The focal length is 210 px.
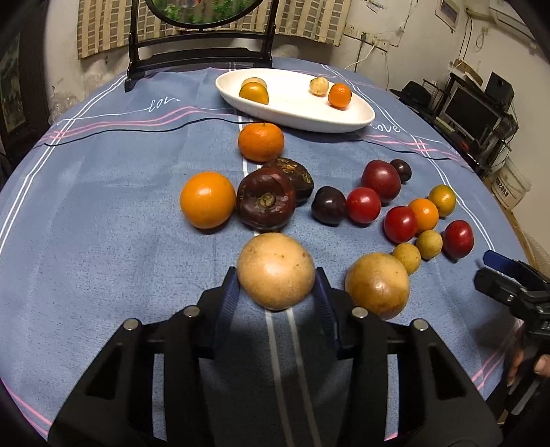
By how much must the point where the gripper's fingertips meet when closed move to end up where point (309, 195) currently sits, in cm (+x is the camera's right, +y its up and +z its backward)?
(2.7, 5.3, -3.6)

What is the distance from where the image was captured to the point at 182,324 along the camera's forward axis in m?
0.067

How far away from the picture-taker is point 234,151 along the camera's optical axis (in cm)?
20.3

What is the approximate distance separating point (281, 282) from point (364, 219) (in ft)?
0.309

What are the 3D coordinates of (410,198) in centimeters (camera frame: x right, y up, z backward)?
(15.6, 2.2, -20.6)

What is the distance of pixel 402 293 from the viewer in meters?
0.103

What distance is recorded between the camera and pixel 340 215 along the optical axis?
152mm

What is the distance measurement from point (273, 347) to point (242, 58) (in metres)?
0.570

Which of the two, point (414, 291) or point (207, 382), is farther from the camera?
point (414, 291)

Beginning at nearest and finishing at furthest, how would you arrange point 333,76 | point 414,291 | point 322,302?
point 322,302
point 414,291
point 333,76

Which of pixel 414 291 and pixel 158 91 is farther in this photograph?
pixel 158 91

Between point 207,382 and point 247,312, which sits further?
point 247,312

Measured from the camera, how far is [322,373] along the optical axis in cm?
9.2

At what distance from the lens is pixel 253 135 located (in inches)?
7.13

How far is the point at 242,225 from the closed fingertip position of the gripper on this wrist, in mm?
43

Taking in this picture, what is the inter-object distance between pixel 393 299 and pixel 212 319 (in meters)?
0.097

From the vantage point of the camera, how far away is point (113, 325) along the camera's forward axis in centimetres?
8.6

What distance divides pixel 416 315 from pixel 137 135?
329 millimetres

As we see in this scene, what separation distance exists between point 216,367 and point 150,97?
386mm

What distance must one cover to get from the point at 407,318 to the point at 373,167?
131 millimetres

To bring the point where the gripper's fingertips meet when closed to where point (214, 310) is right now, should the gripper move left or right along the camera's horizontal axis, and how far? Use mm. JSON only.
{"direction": "left", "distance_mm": 25}

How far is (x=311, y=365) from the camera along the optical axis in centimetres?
9.5

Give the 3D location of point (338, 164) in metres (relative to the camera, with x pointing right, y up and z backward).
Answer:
(0.069, 0.058, -0.217)

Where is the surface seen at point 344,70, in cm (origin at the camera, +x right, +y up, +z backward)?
(24.4, 51.5, -57.9)

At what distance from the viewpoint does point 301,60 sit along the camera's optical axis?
56.6cm

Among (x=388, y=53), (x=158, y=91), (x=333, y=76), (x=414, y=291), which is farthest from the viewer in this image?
(x=388, y=53)

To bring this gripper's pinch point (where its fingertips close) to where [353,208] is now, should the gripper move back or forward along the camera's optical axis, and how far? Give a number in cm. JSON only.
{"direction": "forward", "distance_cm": 2.7}
